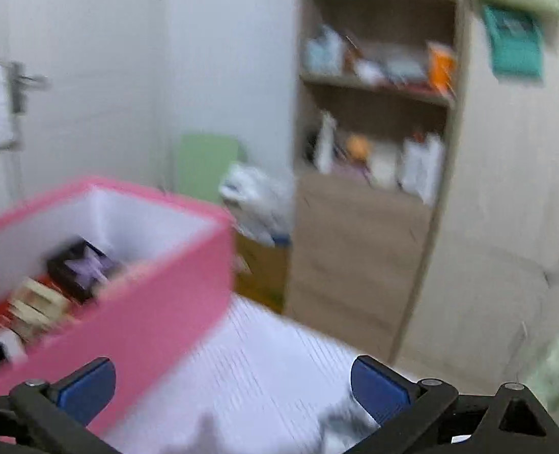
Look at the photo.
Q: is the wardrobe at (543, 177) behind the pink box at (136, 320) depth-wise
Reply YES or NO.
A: YES.
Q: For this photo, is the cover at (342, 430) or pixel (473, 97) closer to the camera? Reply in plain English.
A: Comparing the cover at (342, 430) with pixel (473, 97), the nearer to the camera is the cover at (342, 430).
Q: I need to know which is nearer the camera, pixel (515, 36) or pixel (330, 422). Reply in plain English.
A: Of pixel (515, 36) and pixel (330, 422), the shallower in depth is pixel (330, 422).
